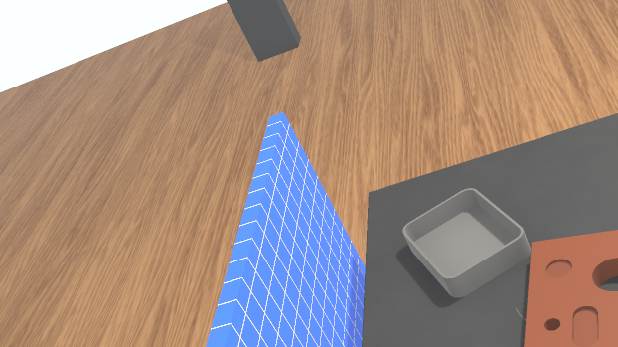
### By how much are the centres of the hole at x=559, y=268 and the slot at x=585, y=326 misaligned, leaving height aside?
8.1cm

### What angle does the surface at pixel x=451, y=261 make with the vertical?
90 deg

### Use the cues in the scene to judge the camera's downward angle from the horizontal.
28 deg

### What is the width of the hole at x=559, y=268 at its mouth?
2.5cm

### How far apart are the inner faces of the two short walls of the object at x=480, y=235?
12.0cm

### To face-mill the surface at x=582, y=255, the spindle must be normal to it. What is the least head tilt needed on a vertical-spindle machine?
0 deg

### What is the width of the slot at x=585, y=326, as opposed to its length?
2.2cm

